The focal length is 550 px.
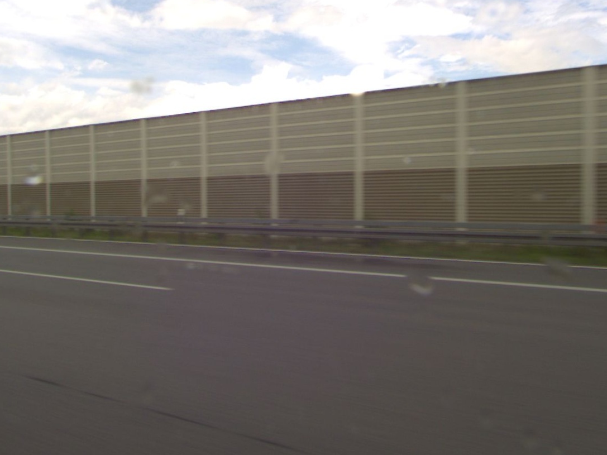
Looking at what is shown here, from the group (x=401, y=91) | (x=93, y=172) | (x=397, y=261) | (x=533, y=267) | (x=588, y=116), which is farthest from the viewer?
(x=93, y=172)

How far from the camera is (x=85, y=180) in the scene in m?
30.4

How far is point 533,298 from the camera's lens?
30.1ft

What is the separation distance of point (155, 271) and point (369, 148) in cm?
1193

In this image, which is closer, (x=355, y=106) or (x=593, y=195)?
(x=593, y=195)

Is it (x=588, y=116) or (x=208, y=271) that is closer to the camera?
(x=208, y=271)

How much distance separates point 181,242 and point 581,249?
13875 millimetres

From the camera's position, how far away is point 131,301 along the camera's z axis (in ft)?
27.8

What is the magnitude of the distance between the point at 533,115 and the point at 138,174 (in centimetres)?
1898

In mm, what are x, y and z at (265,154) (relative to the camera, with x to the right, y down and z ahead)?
(-1707, -3138, 24264)

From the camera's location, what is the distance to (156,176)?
27.6 metres

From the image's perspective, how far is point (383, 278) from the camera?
444 inches

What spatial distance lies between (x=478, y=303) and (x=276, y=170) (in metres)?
16.1

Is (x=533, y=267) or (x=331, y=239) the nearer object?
(x=533, y=267)

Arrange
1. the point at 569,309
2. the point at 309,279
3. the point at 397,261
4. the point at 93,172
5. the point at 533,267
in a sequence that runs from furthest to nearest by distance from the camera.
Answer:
the point at 93,172, the point at 397,261, the point at 533,267, the point at 309,279, the point at 569,309

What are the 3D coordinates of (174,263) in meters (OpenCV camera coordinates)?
(-3.25, 0.88, 13.70)

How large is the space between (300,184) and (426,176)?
5.39m

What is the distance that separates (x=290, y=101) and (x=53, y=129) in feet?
53.4

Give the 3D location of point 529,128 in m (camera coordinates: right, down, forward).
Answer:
(7.65, -3.27, 18.91)

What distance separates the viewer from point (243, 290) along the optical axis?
9.67 metres

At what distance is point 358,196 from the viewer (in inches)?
865

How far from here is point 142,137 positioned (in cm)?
2799

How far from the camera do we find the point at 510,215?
63.1ft
